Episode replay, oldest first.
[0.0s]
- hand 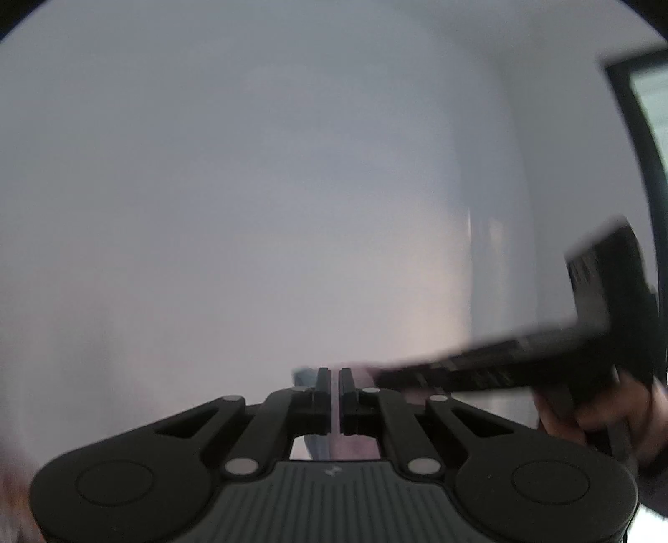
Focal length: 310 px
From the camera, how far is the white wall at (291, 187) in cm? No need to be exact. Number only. 71
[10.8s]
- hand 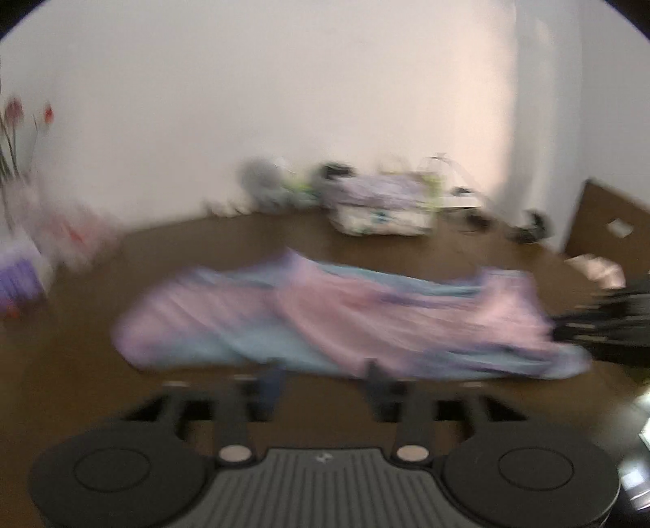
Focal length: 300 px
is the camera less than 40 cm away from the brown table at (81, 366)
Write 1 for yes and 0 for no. 1
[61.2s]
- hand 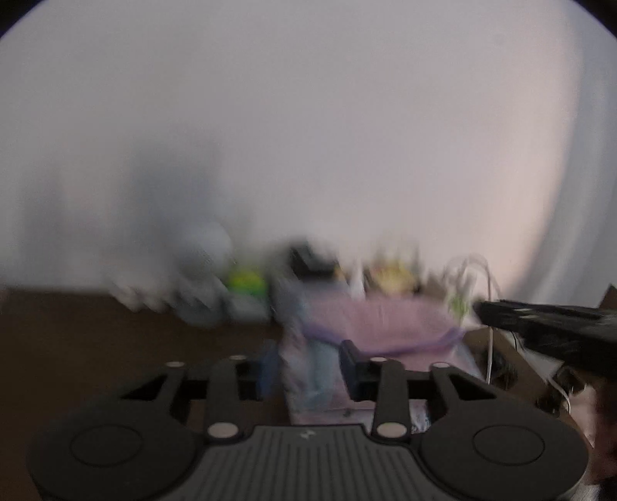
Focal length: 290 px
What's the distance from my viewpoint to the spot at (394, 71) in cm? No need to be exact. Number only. 33
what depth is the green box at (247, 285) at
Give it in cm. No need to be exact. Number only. 41
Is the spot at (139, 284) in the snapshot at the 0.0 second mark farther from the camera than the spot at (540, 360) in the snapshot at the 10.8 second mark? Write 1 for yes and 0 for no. 1
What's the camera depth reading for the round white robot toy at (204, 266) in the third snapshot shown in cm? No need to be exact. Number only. 35
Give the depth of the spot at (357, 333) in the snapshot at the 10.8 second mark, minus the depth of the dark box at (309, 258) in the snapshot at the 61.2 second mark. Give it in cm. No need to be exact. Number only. -10
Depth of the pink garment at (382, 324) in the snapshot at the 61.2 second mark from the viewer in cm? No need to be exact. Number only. 27
